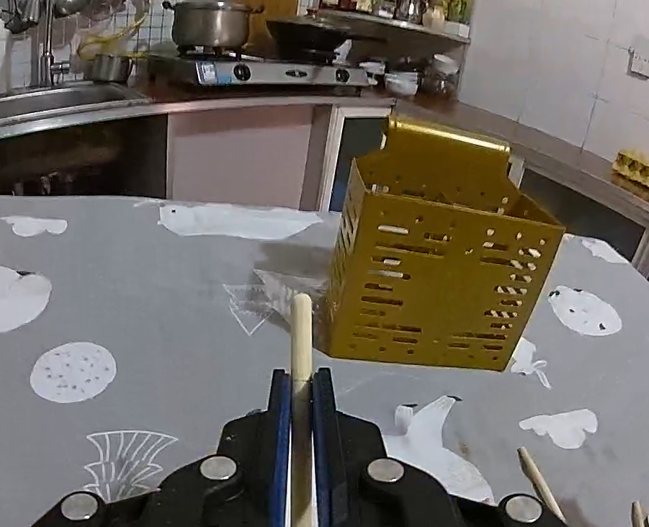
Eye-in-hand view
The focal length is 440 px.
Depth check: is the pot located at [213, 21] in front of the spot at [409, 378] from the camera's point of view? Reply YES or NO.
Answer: NO.
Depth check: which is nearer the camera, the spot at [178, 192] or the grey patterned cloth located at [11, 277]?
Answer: The grey patterned cloth located at [11, 277].
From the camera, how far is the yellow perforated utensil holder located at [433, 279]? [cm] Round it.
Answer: 30 cm.
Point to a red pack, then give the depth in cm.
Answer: Can't see any red pack.
